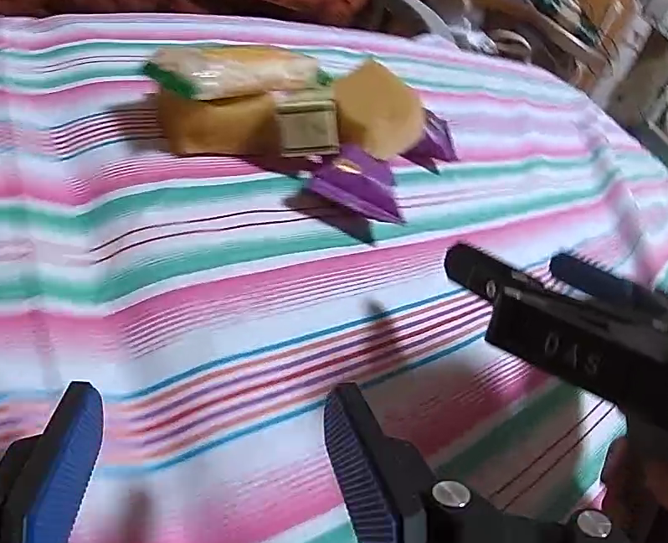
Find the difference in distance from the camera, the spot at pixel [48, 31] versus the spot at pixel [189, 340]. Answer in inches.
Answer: About 5.2 in
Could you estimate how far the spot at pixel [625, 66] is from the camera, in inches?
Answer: About 82.8 in
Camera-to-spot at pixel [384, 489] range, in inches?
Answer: About 3.3 in
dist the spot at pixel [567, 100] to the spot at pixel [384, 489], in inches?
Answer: About 30.8 in
